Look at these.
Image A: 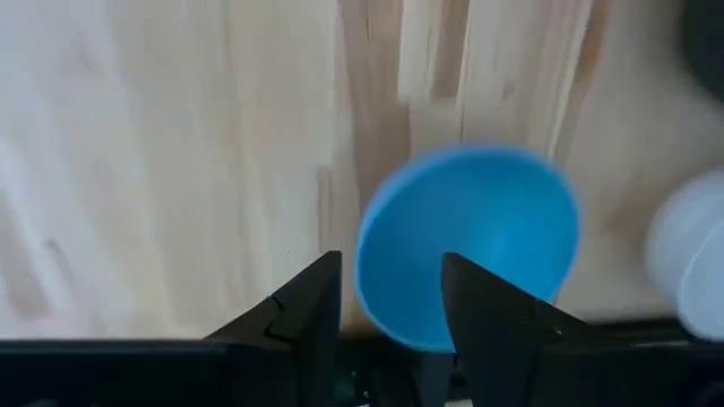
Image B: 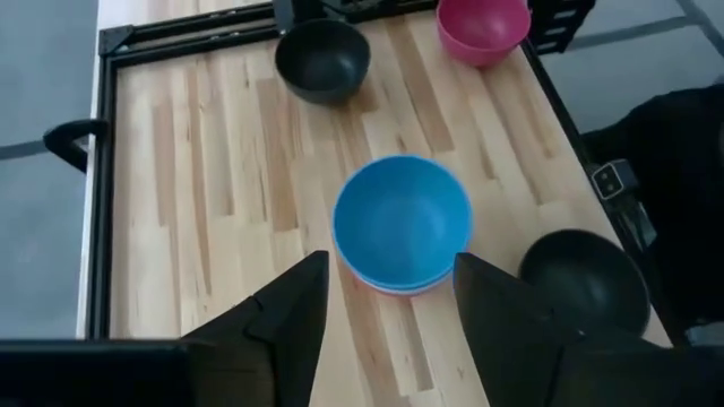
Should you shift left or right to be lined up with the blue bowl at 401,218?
right
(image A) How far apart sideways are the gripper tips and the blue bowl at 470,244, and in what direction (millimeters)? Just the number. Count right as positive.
73
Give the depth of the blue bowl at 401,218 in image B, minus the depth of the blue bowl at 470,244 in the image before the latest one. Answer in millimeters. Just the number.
158
